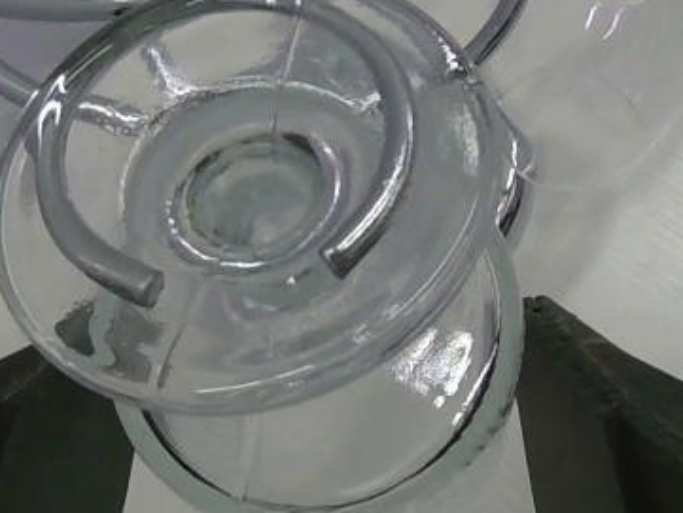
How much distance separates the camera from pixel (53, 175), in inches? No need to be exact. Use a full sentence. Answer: Pixel (53, 175) appears at a camera distance of 3 in.
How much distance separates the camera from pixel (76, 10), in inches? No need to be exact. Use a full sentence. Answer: Pixel (76, 10) appears at a camera distance of 4 in.
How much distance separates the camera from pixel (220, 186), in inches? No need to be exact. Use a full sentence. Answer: Pixel (220, 186) appears at a camera distance of 4 in.
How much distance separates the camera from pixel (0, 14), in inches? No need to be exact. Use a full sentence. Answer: Pixel (0, 14) appears at a camera distance of 4 in.
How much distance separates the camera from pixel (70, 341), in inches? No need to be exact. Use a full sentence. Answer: Pixel (70, 341) appears at a camera distance of 3 in.
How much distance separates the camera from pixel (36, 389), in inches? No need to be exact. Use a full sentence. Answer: Pixel (36, 389) appears at a camera distance of 4 in.
